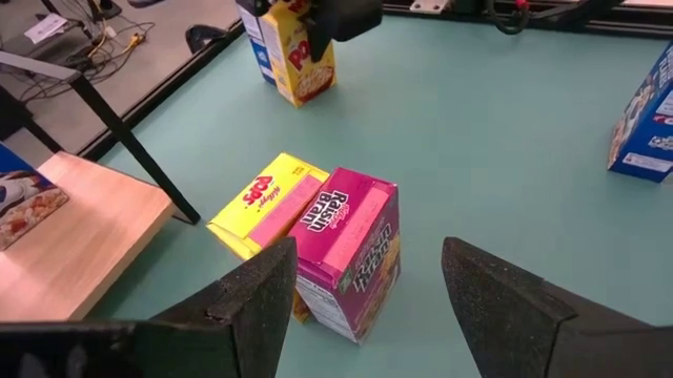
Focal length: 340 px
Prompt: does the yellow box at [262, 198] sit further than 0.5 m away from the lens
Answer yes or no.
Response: No.

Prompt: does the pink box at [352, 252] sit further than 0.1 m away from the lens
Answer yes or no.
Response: Yes.

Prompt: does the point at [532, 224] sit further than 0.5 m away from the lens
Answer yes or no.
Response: No.

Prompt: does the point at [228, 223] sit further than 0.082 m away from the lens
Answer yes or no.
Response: Yes.

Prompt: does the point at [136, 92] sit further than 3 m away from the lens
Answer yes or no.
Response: No.

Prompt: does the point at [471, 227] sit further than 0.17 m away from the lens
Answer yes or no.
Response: Yes.

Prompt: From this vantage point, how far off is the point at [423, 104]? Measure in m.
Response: 0.424 m.

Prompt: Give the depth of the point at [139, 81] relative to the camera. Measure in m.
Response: 2.369 m.

